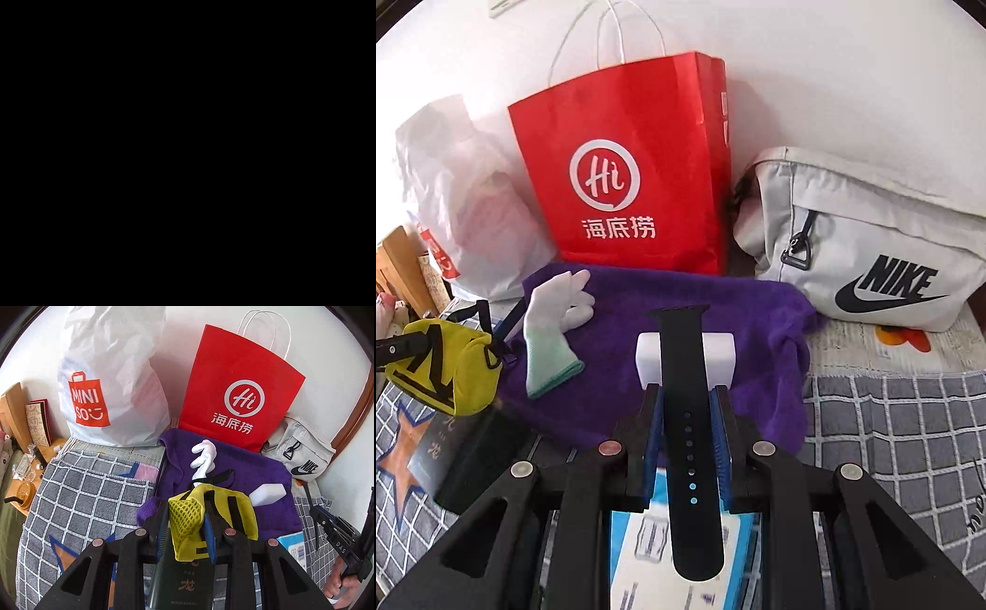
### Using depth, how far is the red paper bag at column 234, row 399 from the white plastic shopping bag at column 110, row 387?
22.1 cm

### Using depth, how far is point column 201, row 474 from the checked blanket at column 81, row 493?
22.0 cm

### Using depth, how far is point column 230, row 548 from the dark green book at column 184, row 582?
10.9 cm

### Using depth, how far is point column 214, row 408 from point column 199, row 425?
5.6 cm

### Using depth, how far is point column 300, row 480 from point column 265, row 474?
21.4 cm

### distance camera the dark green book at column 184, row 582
12.8 cm

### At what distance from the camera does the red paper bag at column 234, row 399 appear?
24.8 cm

